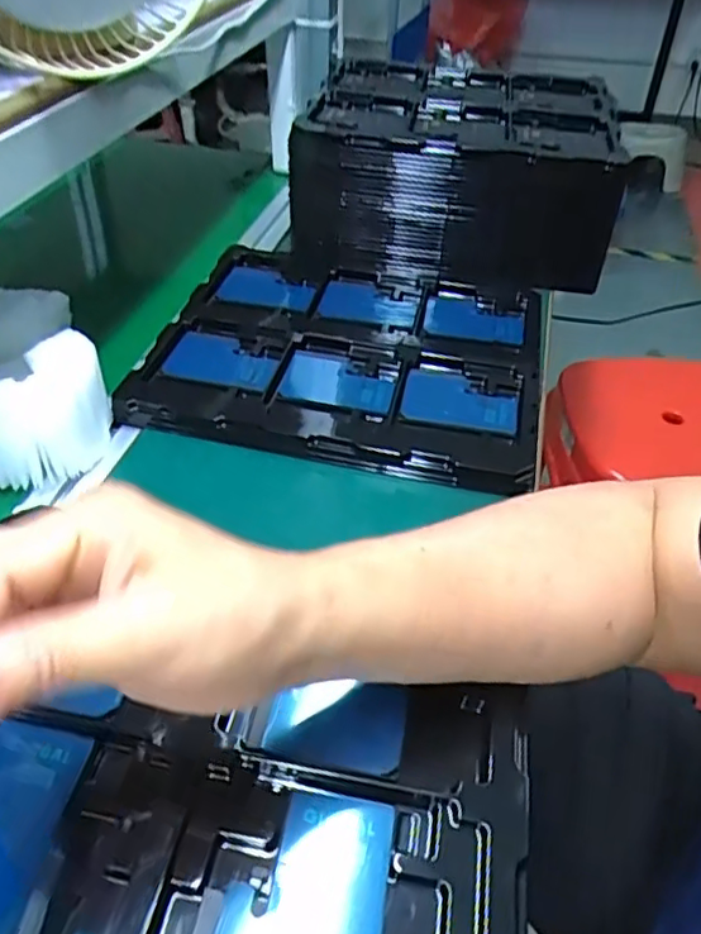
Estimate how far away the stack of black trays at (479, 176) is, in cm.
78.5
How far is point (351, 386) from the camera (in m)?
0.61
